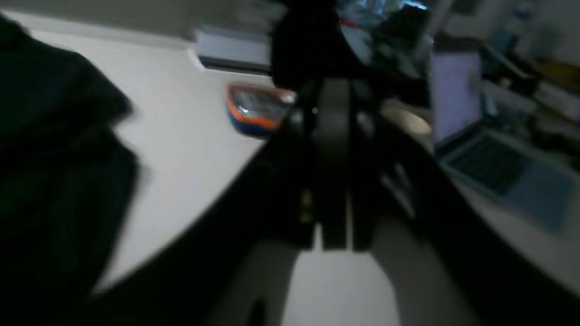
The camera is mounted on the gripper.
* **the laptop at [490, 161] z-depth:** 71.2 cm
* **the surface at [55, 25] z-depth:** 67.0 cm
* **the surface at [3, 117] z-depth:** 40.3 cm
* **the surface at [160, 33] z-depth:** 76.8 cm
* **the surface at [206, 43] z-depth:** 74.3 cm
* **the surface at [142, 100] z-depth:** 51.7 cm
